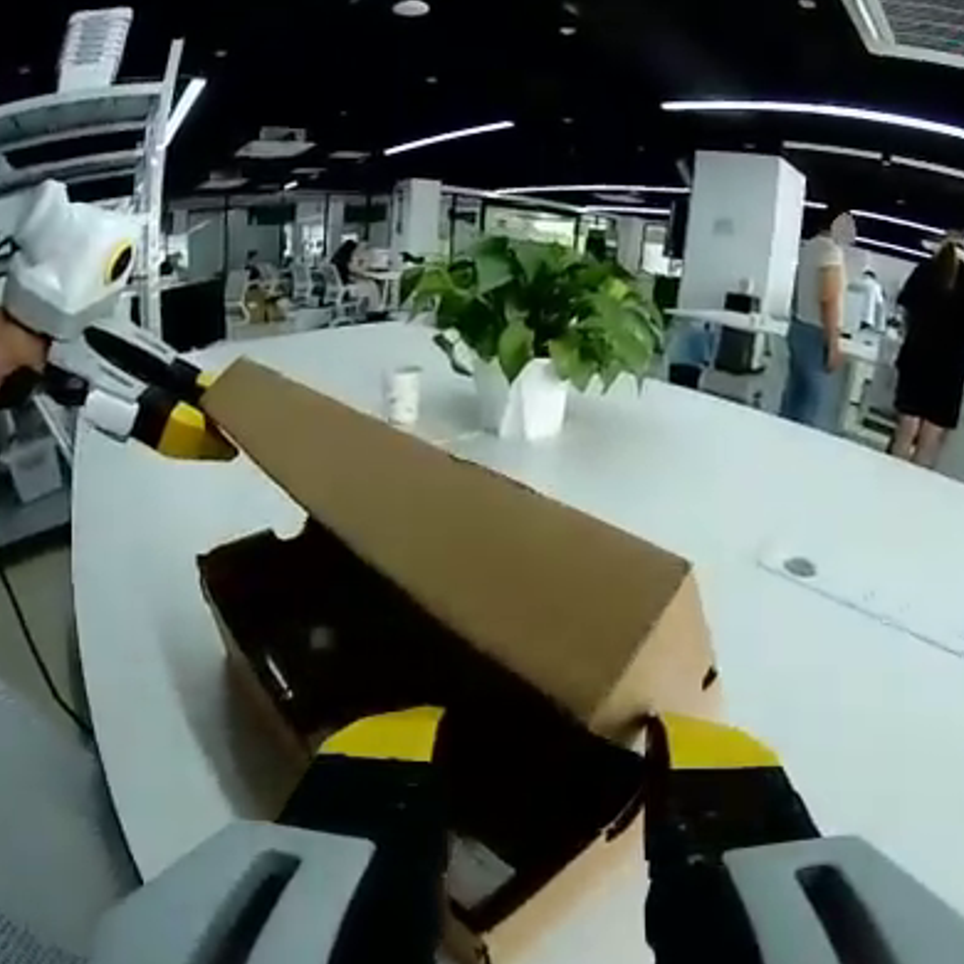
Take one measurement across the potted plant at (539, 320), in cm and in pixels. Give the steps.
True span ≈ 24.5 cm
Edge pixels: (484, 239), (584, 386)
Span in the image = √((584 − 484)² + (386 − 239)²) = 178 px
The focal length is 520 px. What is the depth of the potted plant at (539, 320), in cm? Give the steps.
Distance = focal length × true span / span in the image = 520 × 24.5 / 178 = 71.6 cm
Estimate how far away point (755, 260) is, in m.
5.04
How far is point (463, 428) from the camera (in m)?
0.81
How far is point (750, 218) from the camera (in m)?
4.95
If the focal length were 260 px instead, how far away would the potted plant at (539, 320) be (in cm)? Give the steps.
Distance = focal length × true span / span in the image = 260 × 24.5 / 178 = 35.8 cm
